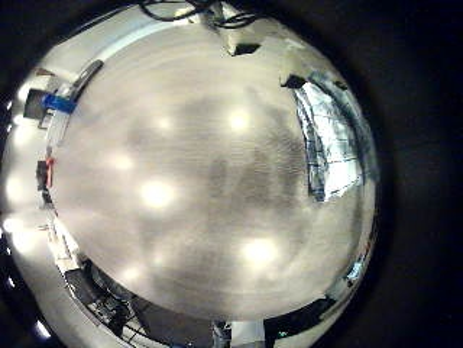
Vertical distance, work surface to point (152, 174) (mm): 0
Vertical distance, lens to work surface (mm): 124
